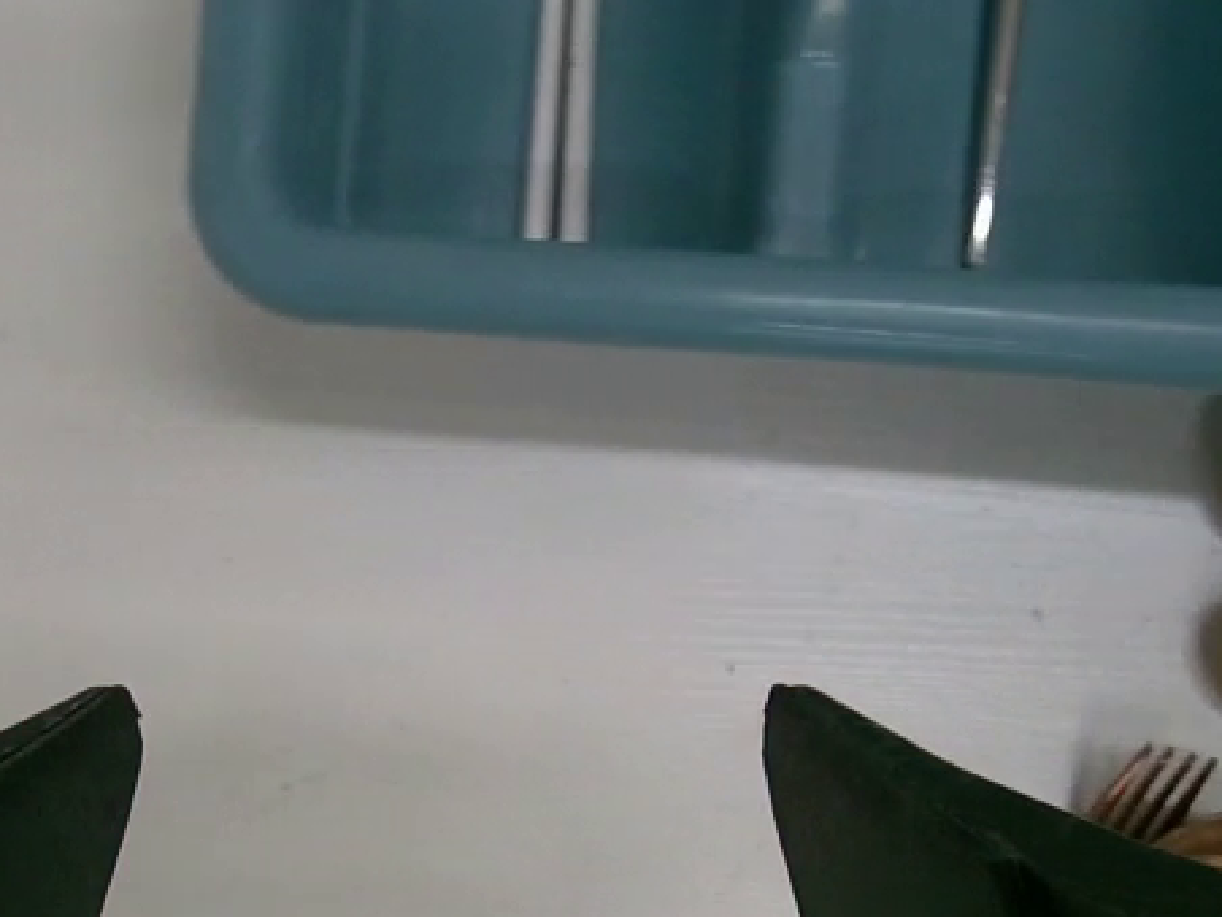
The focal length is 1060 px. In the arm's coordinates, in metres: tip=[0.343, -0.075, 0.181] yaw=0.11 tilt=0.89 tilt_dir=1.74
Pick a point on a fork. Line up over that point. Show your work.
Fork: at (1158, 791)
Going straight down, the gripper lands at: (506, 646)
Gap right in the image ≈ 0.188 m
Gap up in the image ≈ -0.043 m
Image right, in the arm's axes = (cos(yaw), sin(yaw)) = (cos(0.11), sin(0.11)) = (0.994, 0.110)
Image up, in the arm's axes = (-sin(yaw), cos(yaw)) = (-0.110, 0.994)
Move = gap right × image right + gap up × image up = 0.188 × (0.994, 0.110) + (-0.043) × (-0.110, 0.994) = (0.192, -0.022) m
Target = tip + move = (0.343, -0.075) + (0.192, -0.022) = (0.535, -0.097) m
Length of the move = √(0.192² + (-0.022)²) = 0.193 m
Lined up before the move (within 0.02 m)? 0.193 ≥ 0.02, so no
